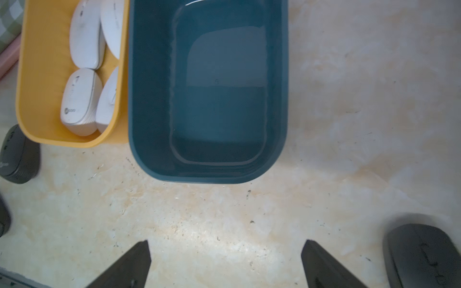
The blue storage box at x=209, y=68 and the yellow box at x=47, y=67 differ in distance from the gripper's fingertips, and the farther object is the yellow box.
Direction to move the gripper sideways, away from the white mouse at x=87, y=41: right.
